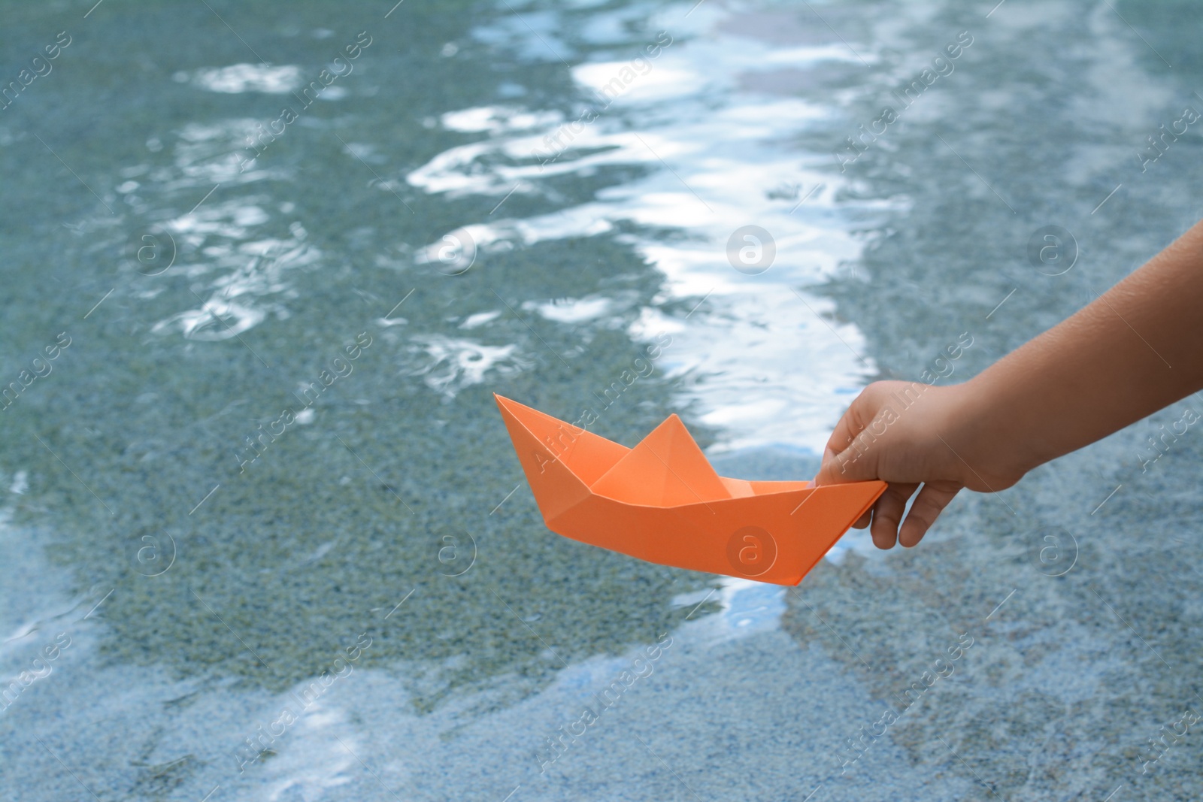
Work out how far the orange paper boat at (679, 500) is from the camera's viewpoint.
~28.4 in
